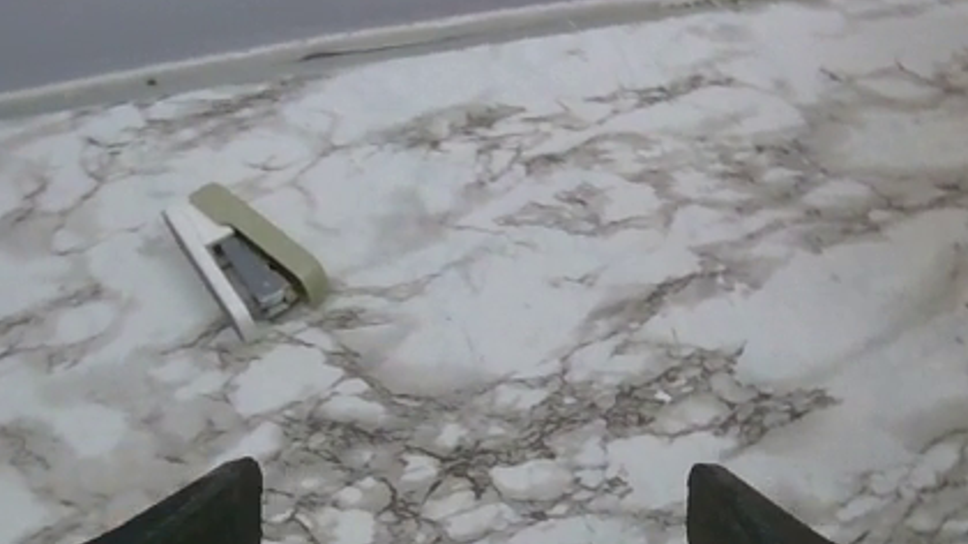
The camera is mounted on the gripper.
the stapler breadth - 5.0 cm
